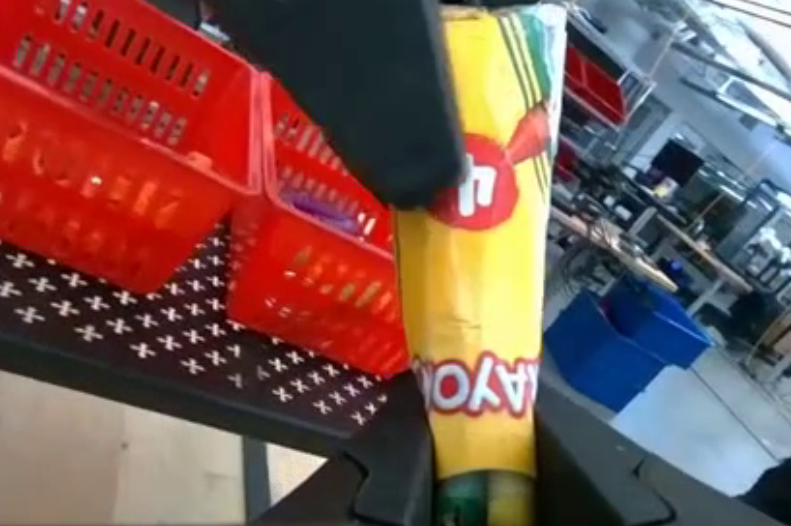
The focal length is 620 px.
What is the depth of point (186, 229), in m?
0.192
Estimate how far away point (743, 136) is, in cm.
474.9
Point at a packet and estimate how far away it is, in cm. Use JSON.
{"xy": [470, 240], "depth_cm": 8.7}
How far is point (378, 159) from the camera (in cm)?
8.8
